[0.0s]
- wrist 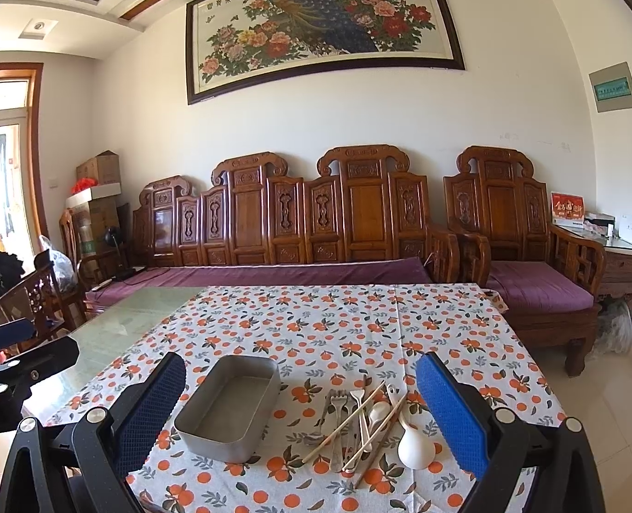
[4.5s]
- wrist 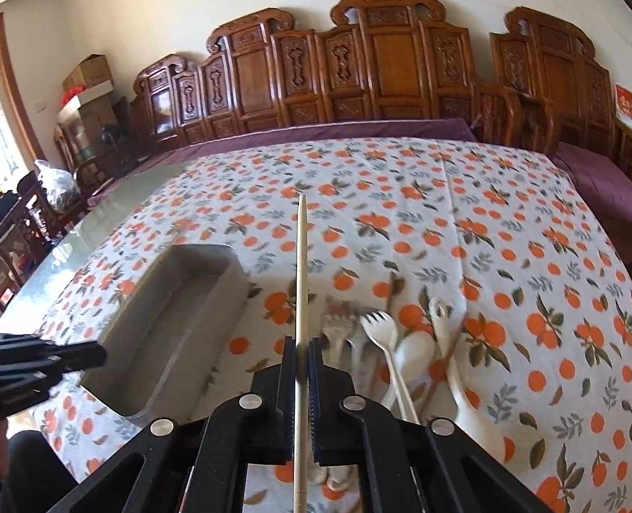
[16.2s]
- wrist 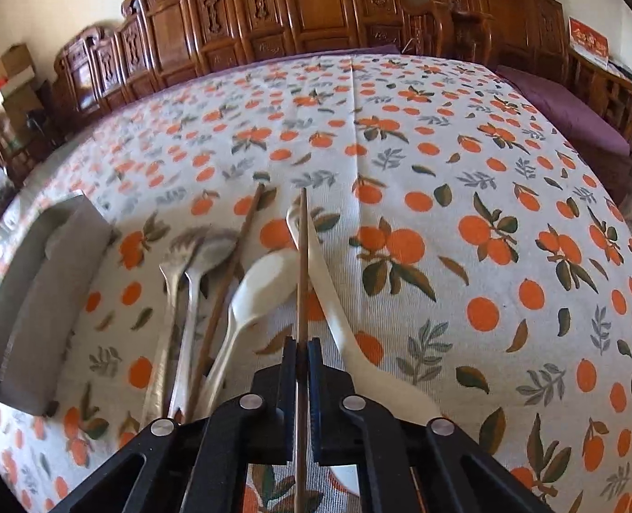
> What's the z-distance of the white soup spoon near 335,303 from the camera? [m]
~0.15 m
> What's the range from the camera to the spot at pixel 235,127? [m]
~0.31 m
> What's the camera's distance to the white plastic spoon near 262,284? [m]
~0.15 m
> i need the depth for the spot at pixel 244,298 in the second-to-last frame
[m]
~0.30 m
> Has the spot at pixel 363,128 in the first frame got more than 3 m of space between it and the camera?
No
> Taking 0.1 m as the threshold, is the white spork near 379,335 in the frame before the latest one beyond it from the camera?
Yes
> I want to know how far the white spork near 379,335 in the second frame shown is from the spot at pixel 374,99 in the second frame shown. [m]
~1.20 m
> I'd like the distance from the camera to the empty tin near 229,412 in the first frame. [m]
~0.42 m
